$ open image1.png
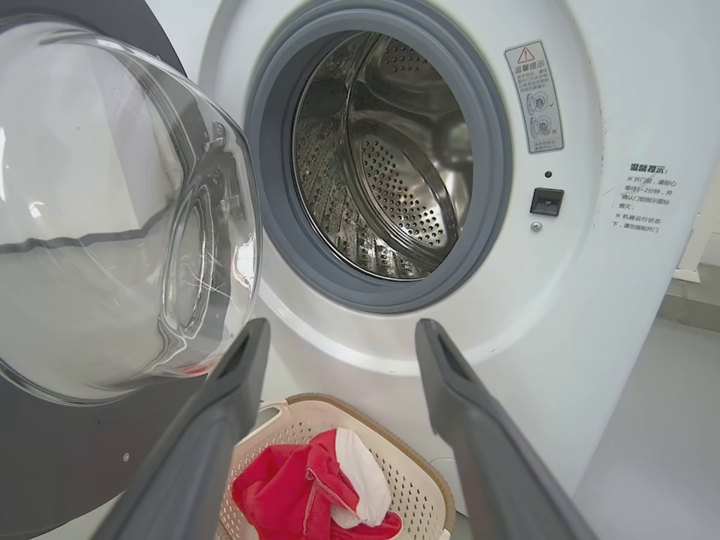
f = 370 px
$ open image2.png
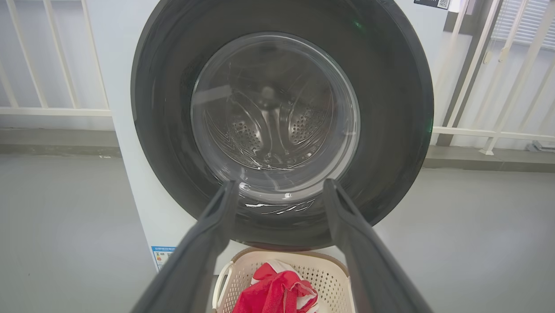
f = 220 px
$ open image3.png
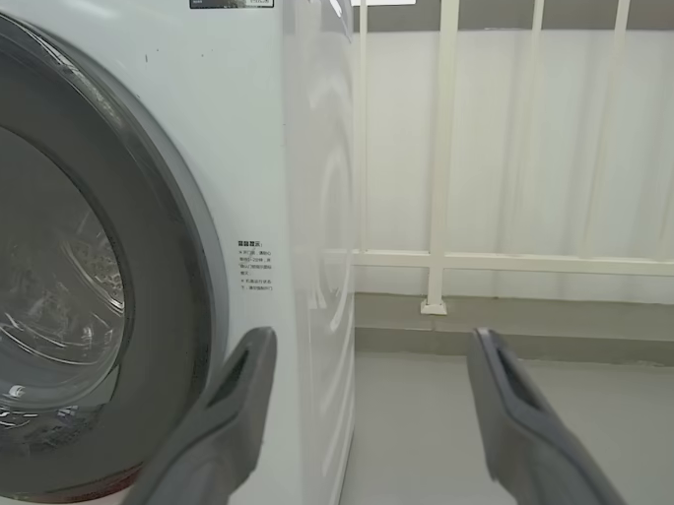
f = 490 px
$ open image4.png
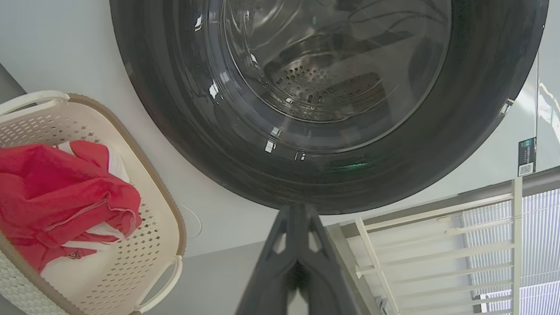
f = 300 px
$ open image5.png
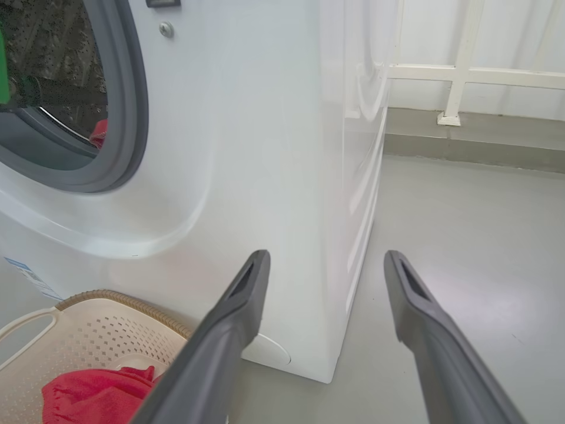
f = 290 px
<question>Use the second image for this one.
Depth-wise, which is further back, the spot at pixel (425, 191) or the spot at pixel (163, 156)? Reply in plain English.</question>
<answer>It would be the spot at pixel (425, 191).</answer>
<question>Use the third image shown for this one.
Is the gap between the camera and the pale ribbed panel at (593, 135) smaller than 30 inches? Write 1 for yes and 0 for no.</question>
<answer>0</answer>
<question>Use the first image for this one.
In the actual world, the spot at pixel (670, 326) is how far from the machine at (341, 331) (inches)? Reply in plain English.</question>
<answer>They're about 35 inches apart.</answer>
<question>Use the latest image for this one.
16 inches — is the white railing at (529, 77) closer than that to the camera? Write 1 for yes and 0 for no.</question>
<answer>0</answer>
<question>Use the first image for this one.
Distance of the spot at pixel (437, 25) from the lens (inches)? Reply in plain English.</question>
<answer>12 inches or so.</answer>
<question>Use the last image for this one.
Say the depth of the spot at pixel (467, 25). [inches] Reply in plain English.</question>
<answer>Looks like 27 inches.</answer>
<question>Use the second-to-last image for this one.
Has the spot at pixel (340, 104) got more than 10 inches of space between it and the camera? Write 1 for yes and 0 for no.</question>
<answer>1</answer>
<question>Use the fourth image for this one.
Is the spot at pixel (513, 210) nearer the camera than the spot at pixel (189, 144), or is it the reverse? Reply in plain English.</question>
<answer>Looks like the spot at pixel (189, 144).</answer>
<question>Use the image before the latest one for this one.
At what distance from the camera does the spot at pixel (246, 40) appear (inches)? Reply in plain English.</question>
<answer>The depth is 17 inches.</answer>
